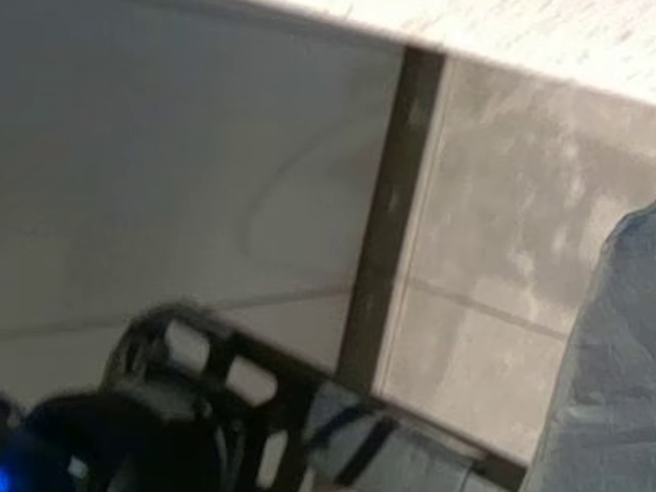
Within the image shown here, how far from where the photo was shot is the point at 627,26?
0.395 meters

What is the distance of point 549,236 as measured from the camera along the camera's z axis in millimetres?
1278

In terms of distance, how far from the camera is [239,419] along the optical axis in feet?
1.746

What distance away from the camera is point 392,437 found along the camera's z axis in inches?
19.44

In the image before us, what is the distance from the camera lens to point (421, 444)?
0.485 meters

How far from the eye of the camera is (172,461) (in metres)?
0.504

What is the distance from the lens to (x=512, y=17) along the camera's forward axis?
1.392ft

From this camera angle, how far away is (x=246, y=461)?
1.751 feet

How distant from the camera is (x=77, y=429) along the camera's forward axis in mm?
479
